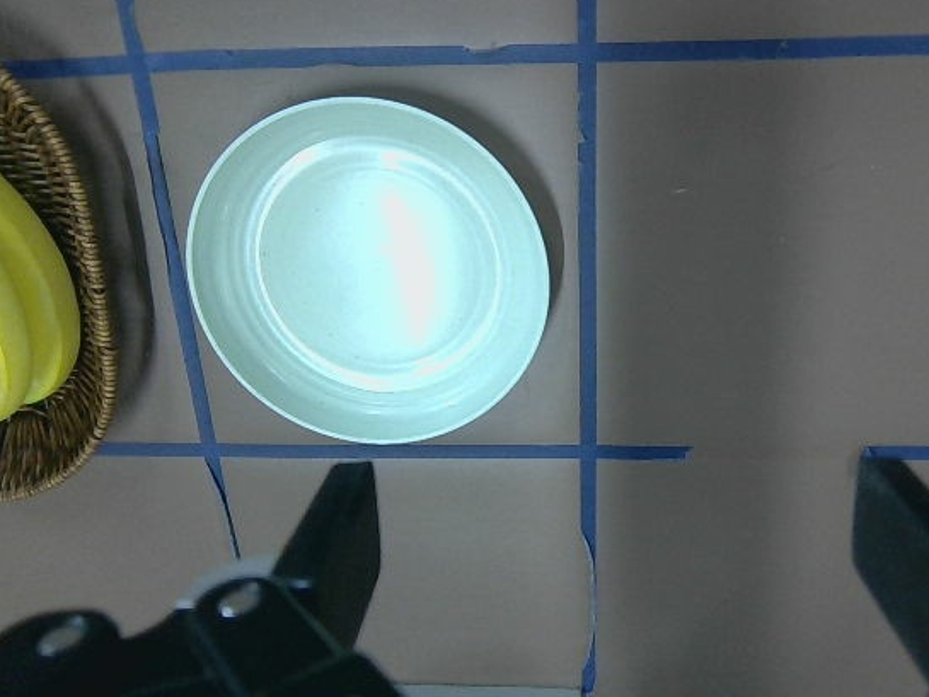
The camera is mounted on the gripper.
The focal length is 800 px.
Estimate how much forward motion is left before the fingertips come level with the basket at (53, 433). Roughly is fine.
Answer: 29 cm
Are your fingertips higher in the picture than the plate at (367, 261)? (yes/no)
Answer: no
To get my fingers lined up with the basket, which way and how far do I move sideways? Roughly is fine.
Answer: left 32 cm
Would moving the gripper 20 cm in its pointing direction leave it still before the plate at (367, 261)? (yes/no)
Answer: yes
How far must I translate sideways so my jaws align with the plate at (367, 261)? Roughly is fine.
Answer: left 12 cm
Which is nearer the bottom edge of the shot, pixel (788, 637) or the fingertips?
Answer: pixel (788, 637)
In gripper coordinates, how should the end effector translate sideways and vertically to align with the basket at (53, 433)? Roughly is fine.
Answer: left 32 cm, down 11 cm
